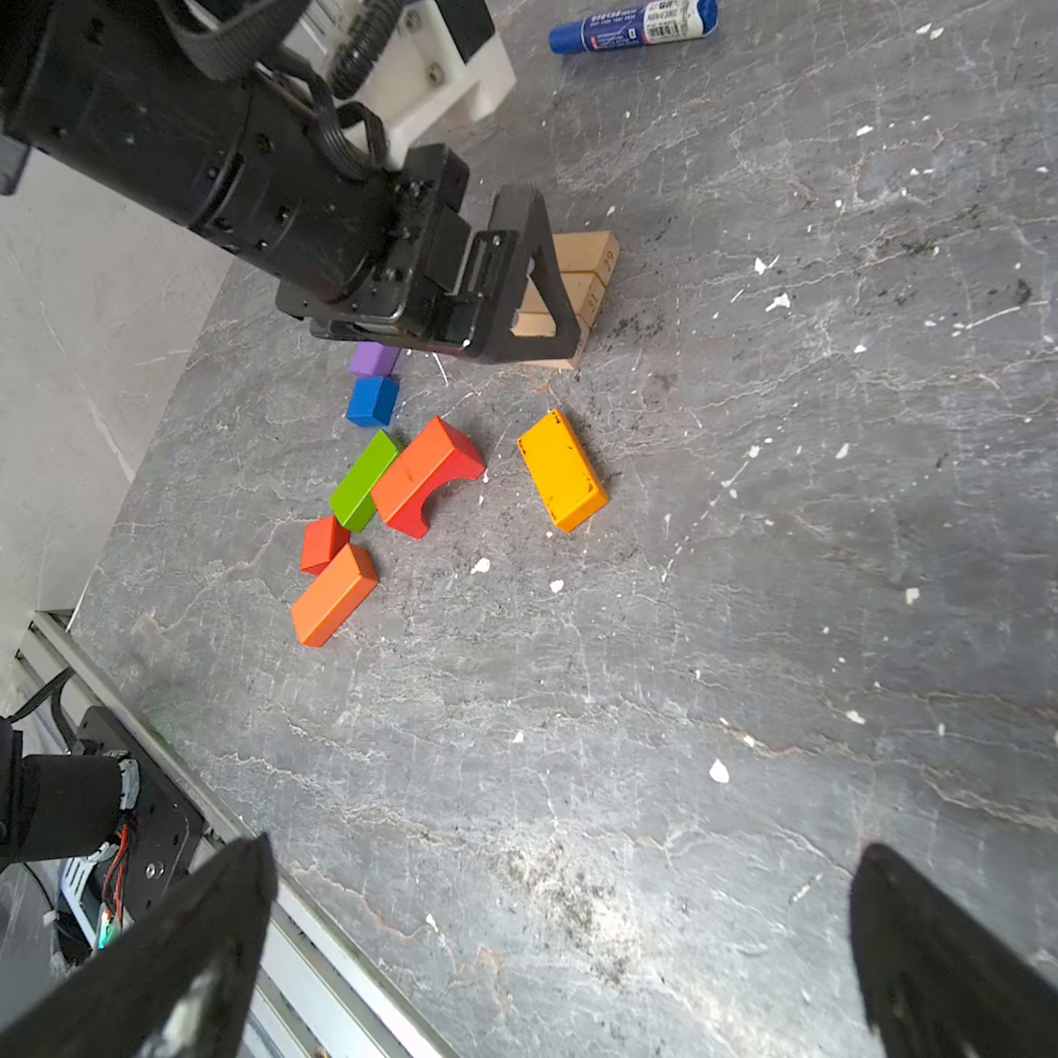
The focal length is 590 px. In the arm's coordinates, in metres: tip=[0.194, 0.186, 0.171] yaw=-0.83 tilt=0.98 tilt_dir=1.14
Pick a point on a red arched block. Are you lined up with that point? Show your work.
Red arched block: pixel (440, 457)
Where the gripper would land if lowered straight down: (769, 825)
Error right in the image ≈ -0.148 m
Error up in the image ≈ 0.176 m
Image right, in the arm's axes = (cos(yaw), sin(yaw)) = (cos(-0.83), sin(-0.83)) = (0.675, -0.738)
Image up, in the arm's axes = (-sin(yaw), cos(yaw)) = (0.738, 0.675)
Move = error right × image right + error up × image up = -0.148 × (0.675, -0.738) + 0.176 × (0.738, 0.675) = (0.030, 0.228) m
Target = tip + move = (0.194, 0.186) + (0.030, 0.228) = (0.224, 0.414) m
Distance to move = √(0.030² + 0.228²) = 0.230 m
Lined up (within 0.02 m)? 0.230 ≥ 0.02, so no
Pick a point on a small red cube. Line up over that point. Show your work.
Small red cube: pixel (323, 541)
Where the gripper would land if lowered straight down: (769, 825)
Error right in the image ≈ -0.260 m
Error up in the image ≈ 0.158 m
Image right, in the arm's axes = (cos(yaw), sin(yaw)) = (cos(-0.83), sin(-0.83)) = (0.675, -0.738)
Image up, in the arm's axes = (-sin(yaw), cos(yaw)) = (0.738, 0.675)
Move = error right × image right + error up × image up = -0.260 × (0.675, -0.738) + 0.158 × (0.738, 0.675) = (-0.059, 0.299) m
Target = tip + move = (0.194, 0.186) + (-0.059, 0.299) = (0.135, 0.485) m
Distance to move = √((-0.059)² + 0.299²) = 0.305 m
Lined up before moving (within 0.02 m)? 0.305 ≥ 0.02, so no
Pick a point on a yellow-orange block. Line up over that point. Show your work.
Yellow-orange block: pixel (552, 450)
Where the gripper would land if lowered straight down: (769, 825)
Error right in the image ≈ -0.083 m
Error up in the image ≈ 0.168 m
Image right, in the arm's axes = (cos(yaw), sin(yaw)) = (cos(-0.83), sin(-0.83)) = (0.675, -0.738)
Image up, in the arm's axes = (-sin(yaw), cos(yaw)) = (0.738, 0.675)
Move = error right × image right + error up × image up = -0.083 × (0.675, -0.738) + 0.168 × (0.738, 0.675) = (0.068, 0.175) m
Target = tip + move = (0.194, 0.186) + (0.068, 0.175) = (0.262, 0.361) m
Distance to move = √(0.068² + 0.175²) = 0.188 m
Lined up before moving (within 0.02 m)? 0.188 ≥ 0.02, so no
